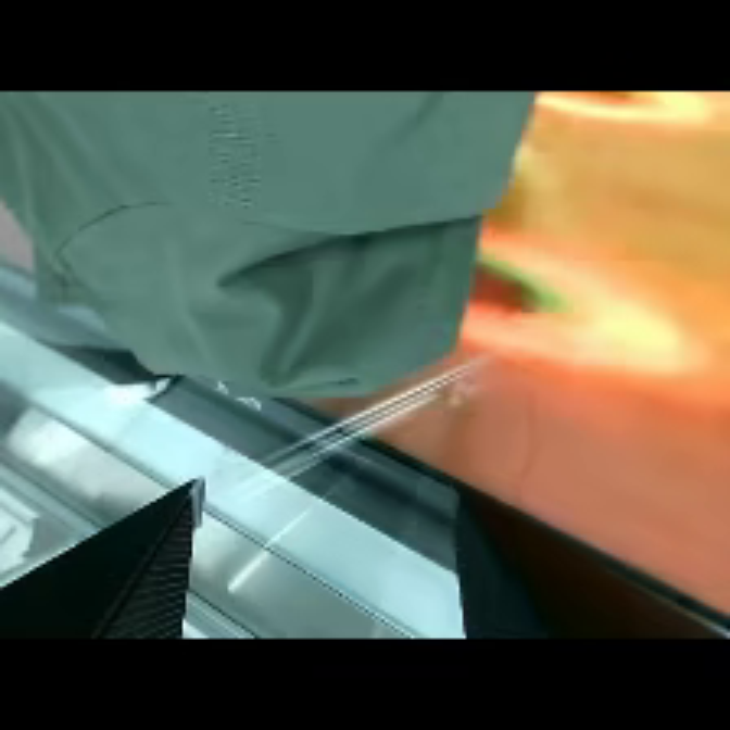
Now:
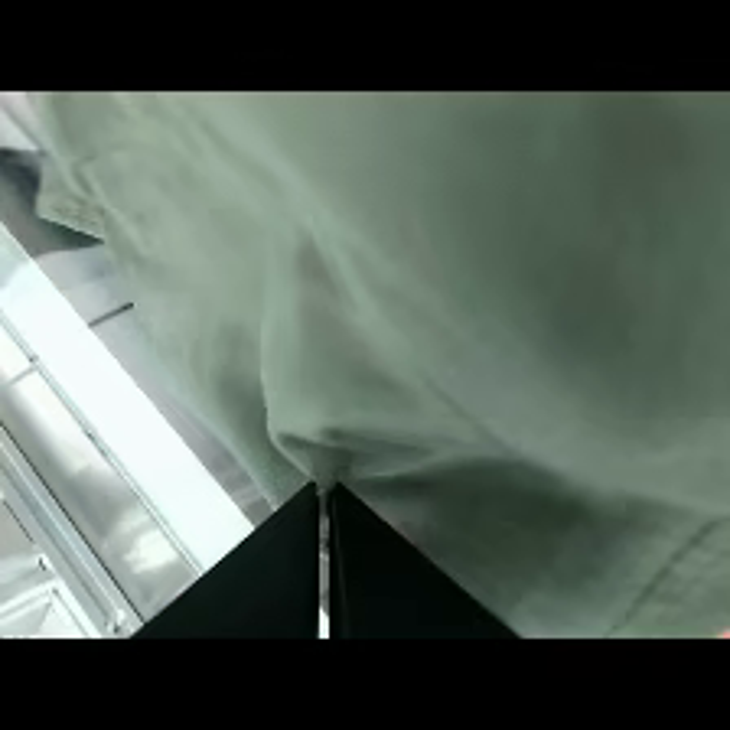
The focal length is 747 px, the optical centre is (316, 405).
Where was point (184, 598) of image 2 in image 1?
on the gripper
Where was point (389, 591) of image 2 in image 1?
on the gripper
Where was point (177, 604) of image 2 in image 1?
on the gripper
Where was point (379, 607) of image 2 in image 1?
on the gripper
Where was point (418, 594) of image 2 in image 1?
on the gripper
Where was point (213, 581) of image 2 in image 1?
on the gripper
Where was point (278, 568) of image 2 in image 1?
on the gripper
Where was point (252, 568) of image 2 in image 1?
on the gripper
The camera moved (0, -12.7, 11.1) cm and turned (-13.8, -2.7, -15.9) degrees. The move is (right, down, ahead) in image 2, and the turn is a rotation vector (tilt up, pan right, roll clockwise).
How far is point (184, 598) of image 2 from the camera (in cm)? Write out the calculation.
Same point in image 1: it moves with the camera, so can't triangulate
Depth by eye ≈ 11.1 cm
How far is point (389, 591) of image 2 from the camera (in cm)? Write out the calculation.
Same point in image 1: it moves with the camera, so can't triangulate
Depth by eye ≈ 11.5 cm
